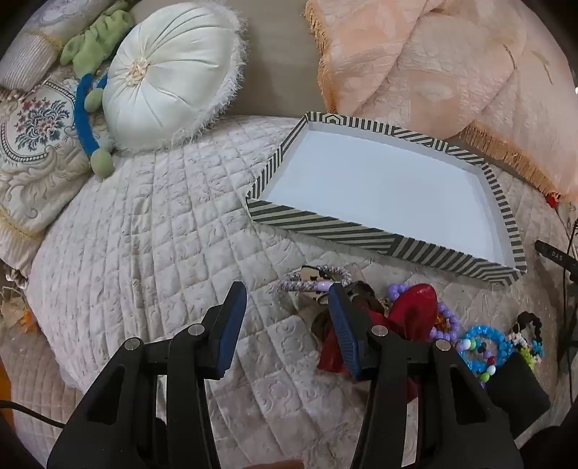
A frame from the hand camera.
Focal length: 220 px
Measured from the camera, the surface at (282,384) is 0.14 metres away.
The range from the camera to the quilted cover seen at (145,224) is 0.25 metres.
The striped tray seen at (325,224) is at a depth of 0.20 metres.
